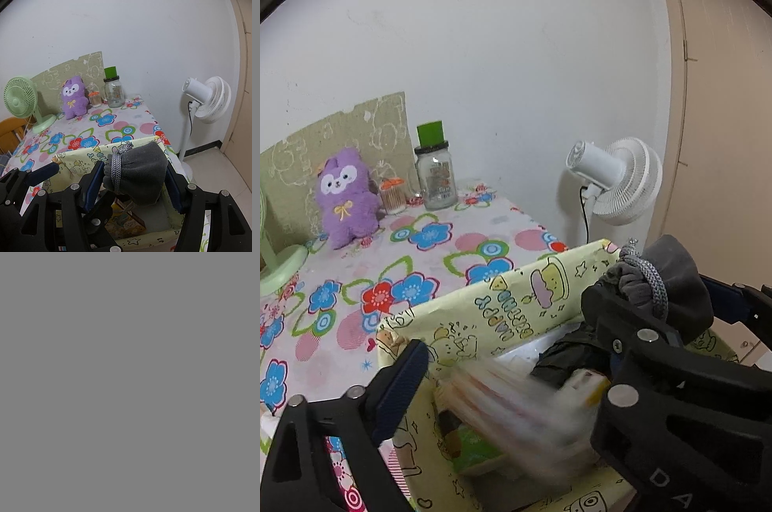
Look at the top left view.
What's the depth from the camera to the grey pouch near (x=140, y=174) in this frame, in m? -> 0.087 m
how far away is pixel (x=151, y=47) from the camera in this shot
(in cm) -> 54.2 cm
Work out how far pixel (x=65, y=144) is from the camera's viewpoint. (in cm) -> 38.5 cm
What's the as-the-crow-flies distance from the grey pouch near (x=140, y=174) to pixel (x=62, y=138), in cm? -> 42.5 cm
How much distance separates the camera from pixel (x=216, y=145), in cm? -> 106.7 cm
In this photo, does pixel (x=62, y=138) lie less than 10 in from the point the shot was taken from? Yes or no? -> no
